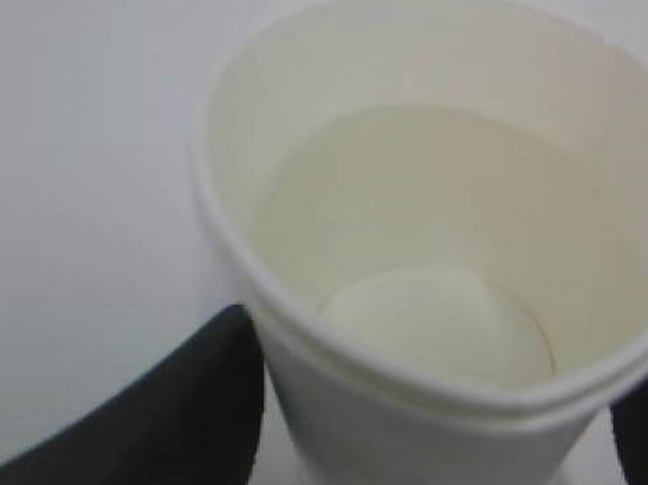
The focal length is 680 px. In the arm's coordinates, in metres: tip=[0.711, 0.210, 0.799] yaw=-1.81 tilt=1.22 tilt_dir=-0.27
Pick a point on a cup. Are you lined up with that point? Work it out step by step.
Cup: pixel (454, 226)
Where the gripper would land, going straight down: (423, 467)
Offset right in the image ≈ 0.004 m
Offset up in the image ≈ 0.037 m
Image right, in the arm's axes = (cos(yaw), sin(yaw)) = (cos(-1.81), sin(-1.81)) = (-0.237, -0.972)
Image up, in the arm's axes = (-sin(yaw), cos(yaw)) = (0.972, -0.237)
Move = offset right × image right + offset up × image up = 0.004 × (-0.237, -0.972) + 0.037 × (0.972, -0.237) = (0.035, -0.013) m
Target = tip + move = (0.711, 0.210) + (0.035, -0.013) = (0.746, 0.197) m
Distance to move = √(0.035² + (-0.013)²) = 0.037 m
Lined up (within 0.02 m)? 0.037 ≥ 0.02, so no
